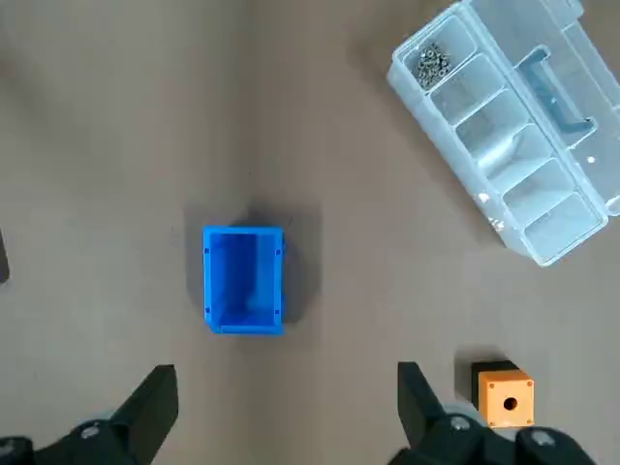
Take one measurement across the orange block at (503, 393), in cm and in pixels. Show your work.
Actual span ≈ 9.3 cm
Endpoints: (472, 396), (534, 392)
Span in the image = √((534 − 472)² + (396 − 392)²) = 62 px
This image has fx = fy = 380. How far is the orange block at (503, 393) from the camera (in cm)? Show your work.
Distance from the camera = focal length × actual span / span in the image = 380 × 9.3 / 62 = 57.0 cm
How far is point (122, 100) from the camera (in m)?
0.588
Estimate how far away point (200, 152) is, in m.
0.596
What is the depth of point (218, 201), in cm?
60.6
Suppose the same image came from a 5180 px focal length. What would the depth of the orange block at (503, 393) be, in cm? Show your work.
Distance from the camera = focal length × actual span / span in the image = 5180 × 9.3 / 62 = 777.0 cm
